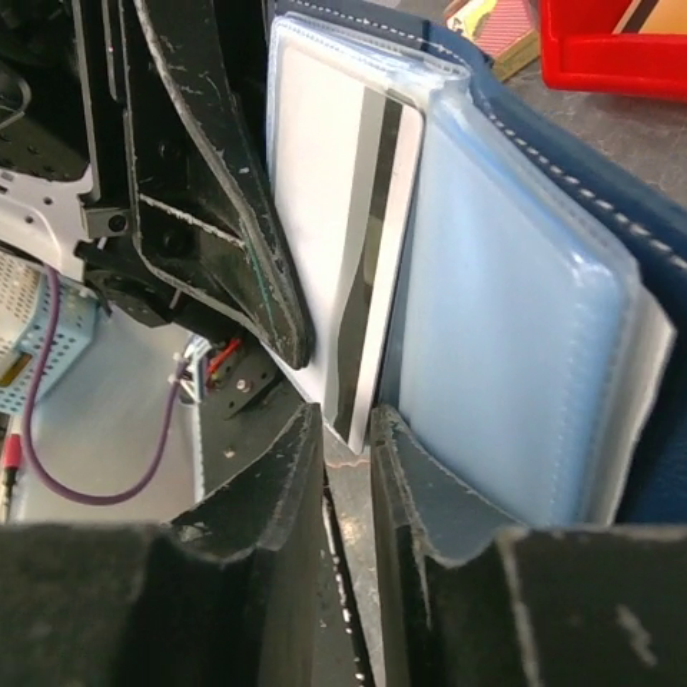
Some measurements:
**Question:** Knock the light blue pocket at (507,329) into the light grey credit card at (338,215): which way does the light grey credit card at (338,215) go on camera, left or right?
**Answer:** Left

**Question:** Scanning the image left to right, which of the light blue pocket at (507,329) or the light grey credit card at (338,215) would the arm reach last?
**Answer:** The light blue pocket

